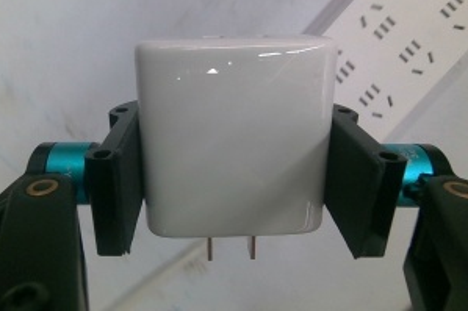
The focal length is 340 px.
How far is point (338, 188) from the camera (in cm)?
8.7
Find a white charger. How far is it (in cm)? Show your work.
Location: (237, 92)
Edge pixels: (141, 138), (327, 135)
Size in the image = √((327 - 141)² + (138 - 135)²) = 186 px
True size ≈ 4.8 cm
Distance = focal length × true size / size in the image = 340 × 4.8 / 186 = 8.8 cm
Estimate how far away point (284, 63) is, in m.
0.081
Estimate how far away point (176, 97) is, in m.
0.083
